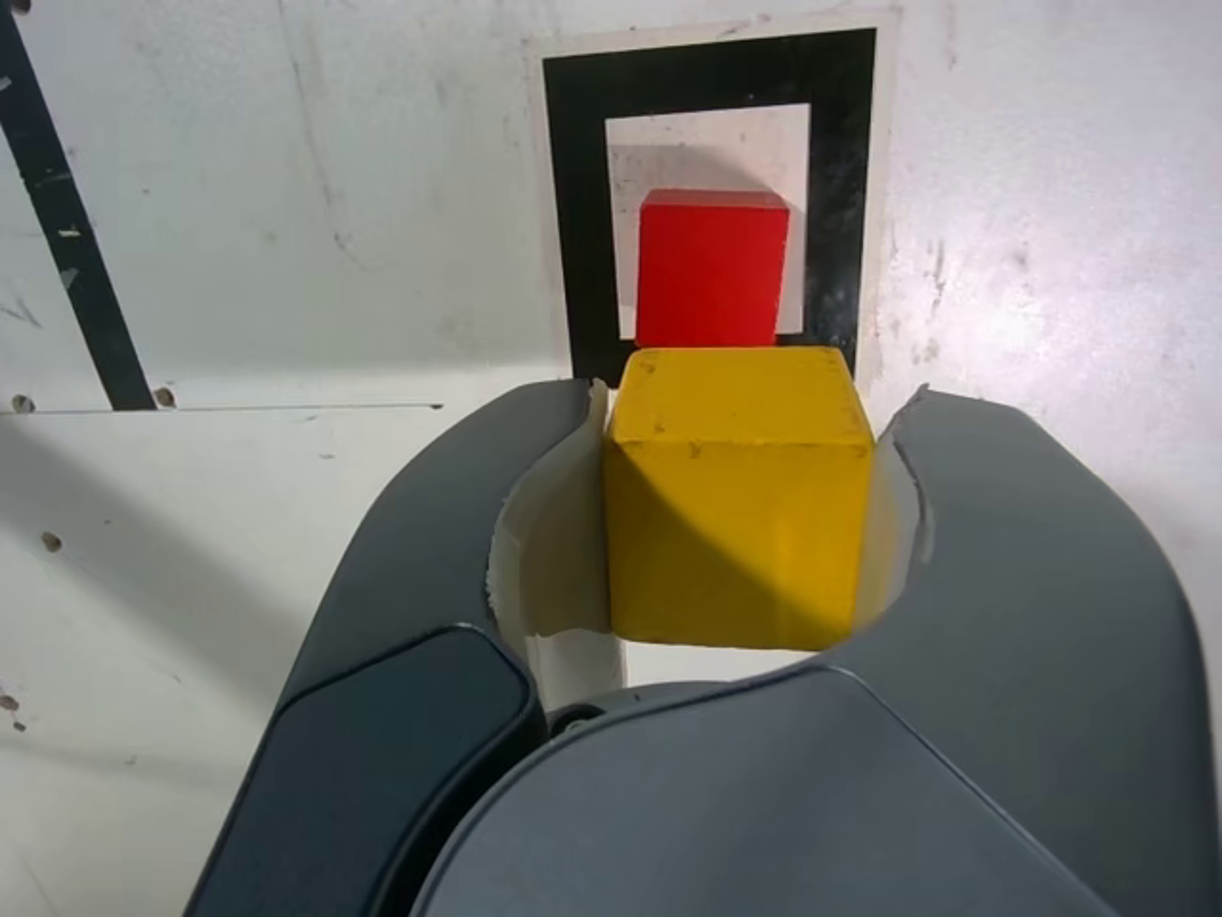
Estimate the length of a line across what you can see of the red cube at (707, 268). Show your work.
True size: about 3.9 cm
Edges: (639, 267), (781, 271)
Size in the image = sqrt((781 - 639)^2 + (271 - 267)^2) = 142 px
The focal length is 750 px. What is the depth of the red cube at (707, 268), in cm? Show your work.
Distance from the camera = focal length * true size / size in the image = 750 * 3.9 / 142 = 20.6 cm
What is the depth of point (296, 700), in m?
0.069
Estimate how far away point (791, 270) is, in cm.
24.3
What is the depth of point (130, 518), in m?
0.322
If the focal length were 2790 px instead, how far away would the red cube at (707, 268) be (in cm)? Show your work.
Distance from the camera = focal length * true size / size in the image = 2790 * 3.9 / 142 = 76.6 cm
